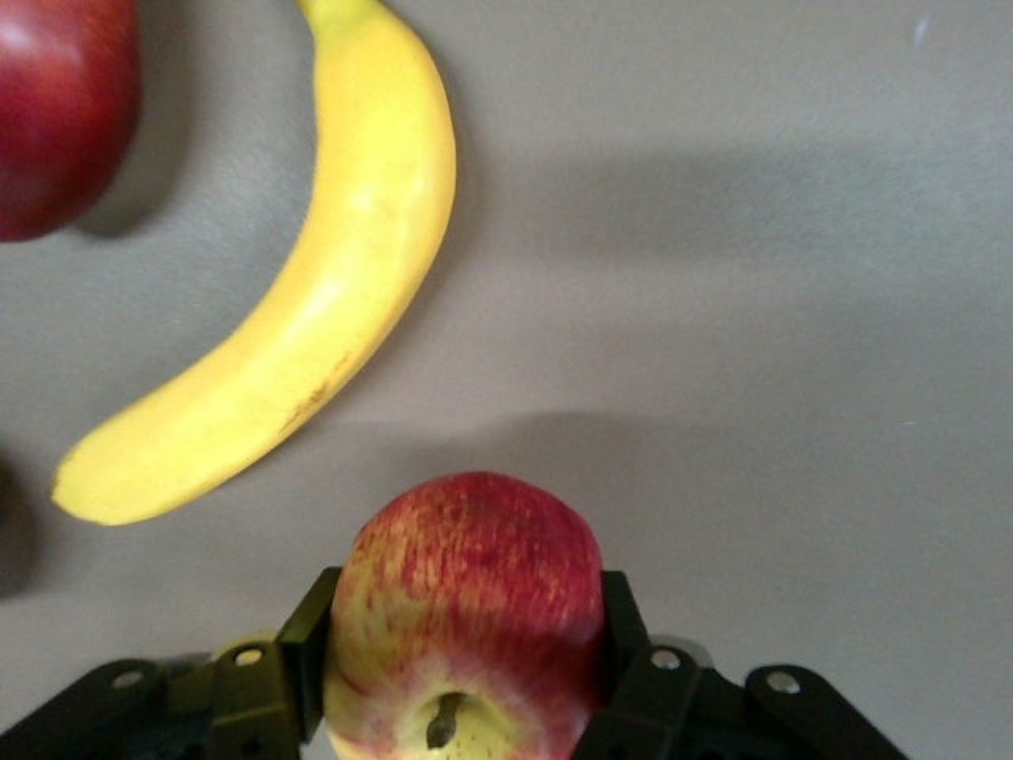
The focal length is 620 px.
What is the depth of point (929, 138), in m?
0.188
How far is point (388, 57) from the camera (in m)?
0.160
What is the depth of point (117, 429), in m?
0.182
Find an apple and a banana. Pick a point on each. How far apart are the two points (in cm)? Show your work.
Apple: at (466, 642), depth ≈ 11.8 cm
Banana: at (385, 170), depth ≈ 16.0 cm
Gap in the image plane ≈ 10.9 cm
Depth gap = 16.0 − 11.8 = 4.2 cm
Straight-line distance = √(gap in the image plane² + depth gap²) = √(10.9² + 4.2²) = 11.7 cm
